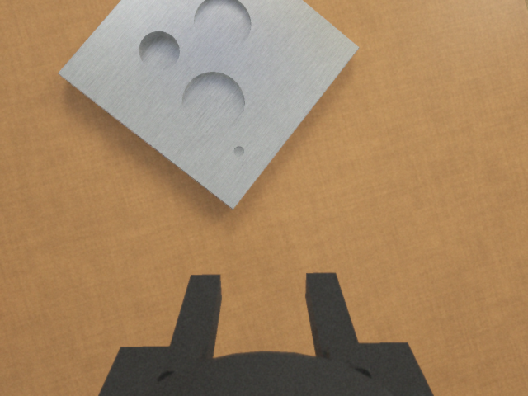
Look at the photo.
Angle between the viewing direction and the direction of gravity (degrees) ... 6 deg
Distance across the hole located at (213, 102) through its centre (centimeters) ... 4.4 cm
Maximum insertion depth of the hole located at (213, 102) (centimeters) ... 0.6 cm
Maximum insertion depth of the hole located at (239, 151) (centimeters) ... 0.3 cm
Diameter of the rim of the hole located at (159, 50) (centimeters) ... 2.8 cm
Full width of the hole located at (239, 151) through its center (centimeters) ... 0.7 cm
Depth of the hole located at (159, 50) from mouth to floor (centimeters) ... 0.9 cm
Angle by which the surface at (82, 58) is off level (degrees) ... 0 deg
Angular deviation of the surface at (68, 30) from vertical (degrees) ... 90 deg
